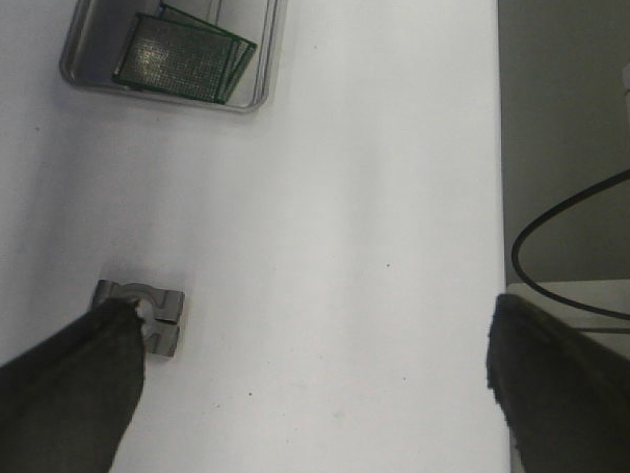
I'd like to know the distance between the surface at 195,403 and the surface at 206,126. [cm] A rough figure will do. 18
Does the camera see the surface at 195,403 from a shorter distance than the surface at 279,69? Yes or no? yes
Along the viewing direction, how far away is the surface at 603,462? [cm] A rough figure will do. 7
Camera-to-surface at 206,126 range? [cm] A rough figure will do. 36
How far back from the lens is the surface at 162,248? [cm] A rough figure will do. 33
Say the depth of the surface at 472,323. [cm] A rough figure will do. 34
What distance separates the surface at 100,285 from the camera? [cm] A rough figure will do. 31
